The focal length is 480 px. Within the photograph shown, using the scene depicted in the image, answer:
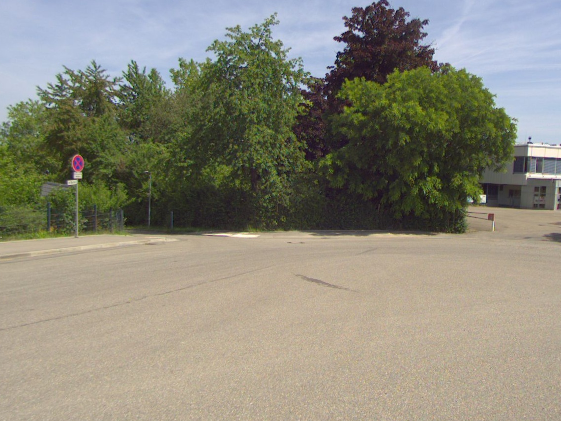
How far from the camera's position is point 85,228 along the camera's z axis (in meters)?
19.8

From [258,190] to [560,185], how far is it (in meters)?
46.7

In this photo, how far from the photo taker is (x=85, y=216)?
20.9 m

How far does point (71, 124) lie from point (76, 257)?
36119 mm

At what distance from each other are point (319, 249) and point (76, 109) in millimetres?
36479

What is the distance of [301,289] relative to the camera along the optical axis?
8603mm

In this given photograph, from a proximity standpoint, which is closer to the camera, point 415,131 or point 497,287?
point 497,287

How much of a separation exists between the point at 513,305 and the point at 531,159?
63.2 meters

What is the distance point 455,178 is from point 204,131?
556 inches

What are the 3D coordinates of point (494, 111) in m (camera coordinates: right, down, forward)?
(11.72, -5.17, 26.12)

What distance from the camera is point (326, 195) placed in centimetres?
2793

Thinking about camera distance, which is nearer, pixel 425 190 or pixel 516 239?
pixel 516 239

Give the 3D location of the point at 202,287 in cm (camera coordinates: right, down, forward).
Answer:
(-135, 128, 843)

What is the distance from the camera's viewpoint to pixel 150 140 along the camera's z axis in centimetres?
3971

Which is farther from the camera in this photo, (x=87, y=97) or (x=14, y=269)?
(x=87, y=97)

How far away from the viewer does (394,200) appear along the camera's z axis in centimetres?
2777

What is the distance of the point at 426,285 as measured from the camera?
927cm

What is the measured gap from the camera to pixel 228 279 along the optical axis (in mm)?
9503

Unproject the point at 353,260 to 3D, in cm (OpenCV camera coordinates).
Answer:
(200, 131, 1324)

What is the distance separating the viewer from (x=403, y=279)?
10.0 meters

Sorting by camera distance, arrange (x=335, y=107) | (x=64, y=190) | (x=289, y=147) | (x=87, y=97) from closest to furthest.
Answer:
(x=64, y=190), (x=289, y=147), (x=335, y=107), (x=87, y=97)

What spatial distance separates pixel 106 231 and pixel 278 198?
34.2ft

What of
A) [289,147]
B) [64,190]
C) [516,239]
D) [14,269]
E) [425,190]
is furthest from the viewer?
[289,147]
